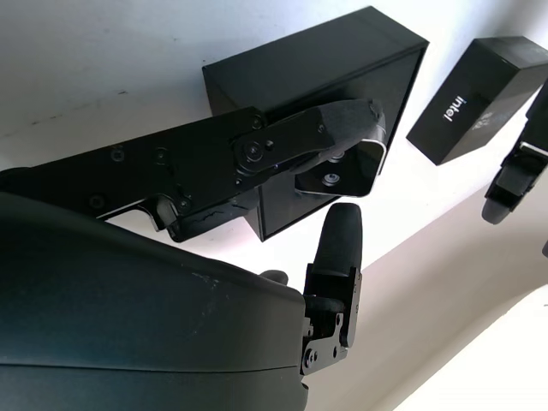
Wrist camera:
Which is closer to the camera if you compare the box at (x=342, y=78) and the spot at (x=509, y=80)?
the box at (x=342, y=78)
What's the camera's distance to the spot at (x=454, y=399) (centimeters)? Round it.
approximately 63 centimeters
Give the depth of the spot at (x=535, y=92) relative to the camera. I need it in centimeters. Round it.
approximately 27 centimeters
